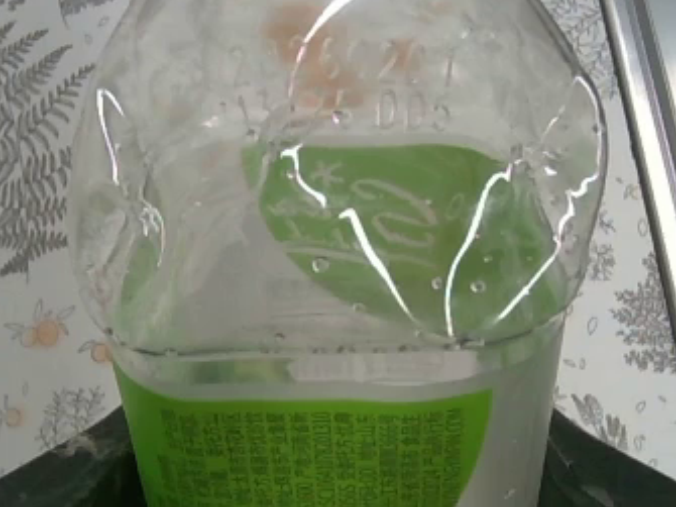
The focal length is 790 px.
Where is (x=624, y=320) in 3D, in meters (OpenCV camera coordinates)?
(0.127, 0.030, 0.349)

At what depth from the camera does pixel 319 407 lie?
0.078m

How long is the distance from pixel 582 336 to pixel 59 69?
29.8 cm

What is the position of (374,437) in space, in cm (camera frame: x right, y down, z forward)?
(0.4, 1.9, 7.9)

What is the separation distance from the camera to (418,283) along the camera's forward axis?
76mm

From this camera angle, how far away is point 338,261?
77mm

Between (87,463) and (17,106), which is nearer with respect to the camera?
(87,463)

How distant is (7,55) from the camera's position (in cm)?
42.9

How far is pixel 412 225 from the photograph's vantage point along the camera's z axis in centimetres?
7.6

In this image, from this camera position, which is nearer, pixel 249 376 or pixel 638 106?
pixel 249 376

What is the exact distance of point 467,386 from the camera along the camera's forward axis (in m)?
0.077

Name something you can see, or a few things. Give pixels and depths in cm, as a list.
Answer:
- bottle (338, 303): 7.7 cm

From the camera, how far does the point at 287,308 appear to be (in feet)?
0.254

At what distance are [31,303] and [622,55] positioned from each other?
31.2 cm

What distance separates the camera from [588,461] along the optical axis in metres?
0.095

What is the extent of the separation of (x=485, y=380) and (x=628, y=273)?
30.0 cm

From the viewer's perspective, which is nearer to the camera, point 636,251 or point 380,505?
point 380,505
